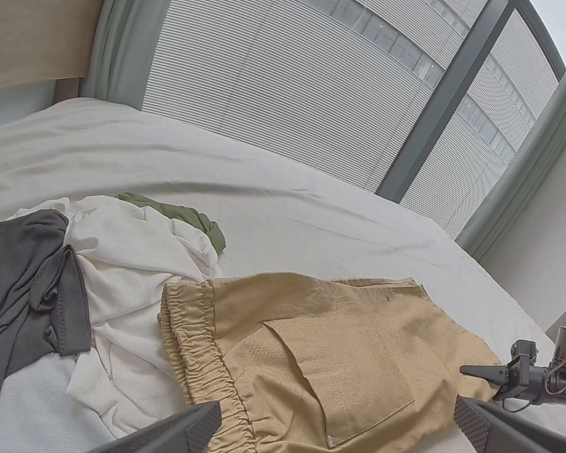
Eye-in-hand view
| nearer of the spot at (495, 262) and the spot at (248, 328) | The spot at (248, 328) |
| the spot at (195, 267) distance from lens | 24.1 cm |
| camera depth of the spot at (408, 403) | 16.6 cm |
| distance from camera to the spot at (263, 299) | 20.7 cm |
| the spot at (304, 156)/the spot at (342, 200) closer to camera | The spot at (342, 200) |
